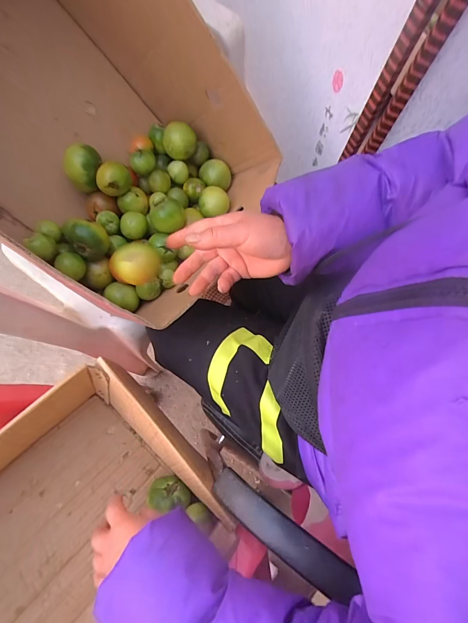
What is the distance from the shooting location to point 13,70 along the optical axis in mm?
475

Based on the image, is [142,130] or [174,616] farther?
[142,130]

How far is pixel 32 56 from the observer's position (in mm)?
476

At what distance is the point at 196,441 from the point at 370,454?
83.5 cm

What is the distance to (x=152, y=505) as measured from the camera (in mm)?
442

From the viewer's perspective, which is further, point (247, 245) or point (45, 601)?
point (45, 601)

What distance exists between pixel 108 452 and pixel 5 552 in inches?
6.89

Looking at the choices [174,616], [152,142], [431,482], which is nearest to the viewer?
[431,482]

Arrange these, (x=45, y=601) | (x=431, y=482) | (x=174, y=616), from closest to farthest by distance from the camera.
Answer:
(x=431, y=482) → (x=174, y=616) → (x=45, y=601)

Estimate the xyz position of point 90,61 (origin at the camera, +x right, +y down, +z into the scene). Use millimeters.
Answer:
(-226, -390, 507)

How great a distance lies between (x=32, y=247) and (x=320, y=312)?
1.336 feet

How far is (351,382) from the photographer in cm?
18.4

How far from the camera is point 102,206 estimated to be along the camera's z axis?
1.679 ft

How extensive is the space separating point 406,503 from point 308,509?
357mm

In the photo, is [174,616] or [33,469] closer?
[174,616]

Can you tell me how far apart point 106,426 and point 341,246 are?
46.2cm

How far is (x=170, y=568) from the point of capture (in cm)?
26.5

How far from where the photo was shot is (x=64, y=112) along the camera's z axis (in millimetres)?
522

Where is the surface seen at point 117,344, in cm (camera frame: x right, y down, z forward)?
(-26.2, 7.7, 69.2)

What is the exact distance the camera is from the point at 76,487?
1.520 feet

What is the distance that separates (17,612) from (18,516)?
112 mm

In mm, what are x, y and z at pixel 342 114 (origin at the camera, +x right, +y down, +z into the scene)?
(176, -319, 530)

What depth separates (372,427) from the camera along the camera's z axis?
155 millimetres
